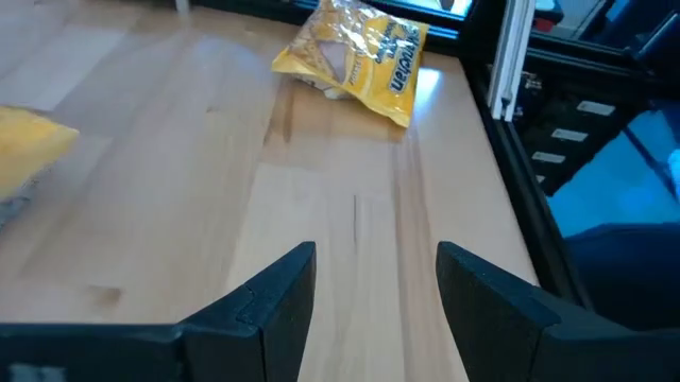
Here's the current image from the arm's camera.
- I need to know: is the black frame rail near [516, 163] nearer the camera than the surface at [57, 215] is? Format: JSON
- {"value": false}
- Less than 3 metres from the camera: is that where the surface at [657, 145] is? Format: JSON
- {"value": true}
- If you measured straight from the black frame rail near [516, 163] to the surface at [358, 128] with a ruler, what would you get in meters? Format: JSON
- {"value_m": 0.135}
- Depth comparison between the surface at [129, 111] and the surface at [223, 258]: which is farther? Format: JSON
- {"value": "surface at [129, 111]"}
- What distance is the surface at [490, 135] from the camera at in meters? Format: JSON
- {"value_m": 0.313}
